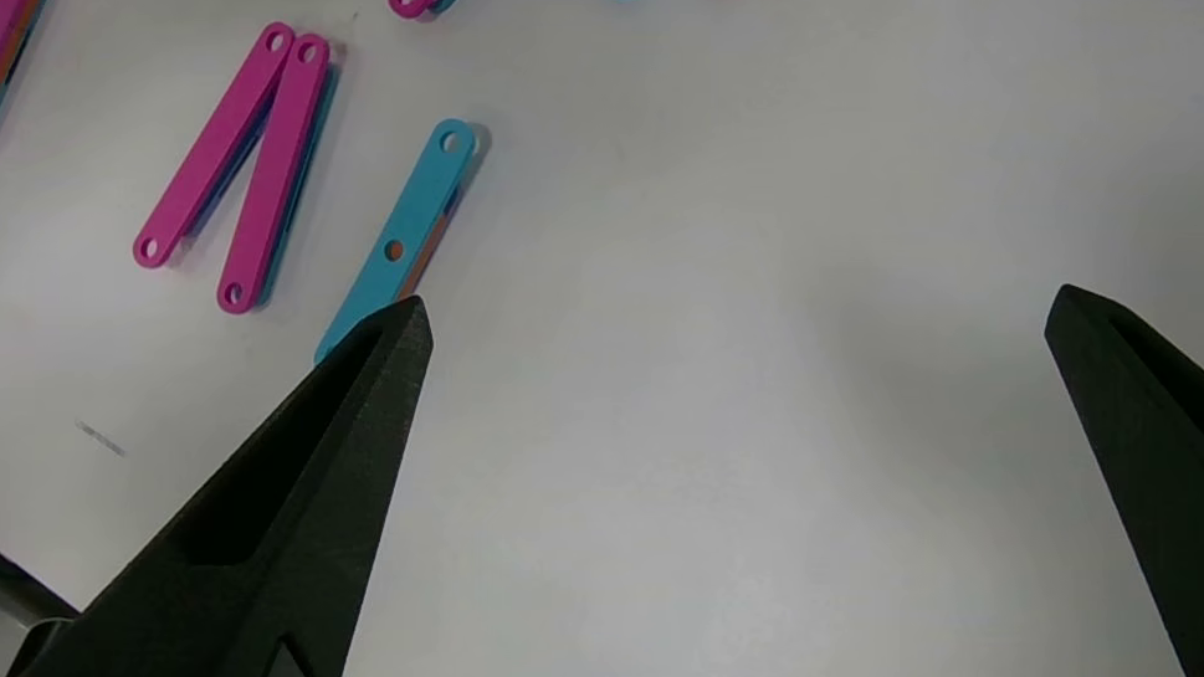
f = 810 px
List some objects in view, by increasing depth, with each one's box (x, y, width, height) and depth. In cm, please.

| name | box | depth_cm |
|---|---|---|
| blue plastic strip | [314, 119, 164, 242] | 32.9 |
| pink plastic strip | [217, 35, 112, 279] | 35.3 |
| pink plastic strip | [133, 22, 163, 246] | 36.4 |

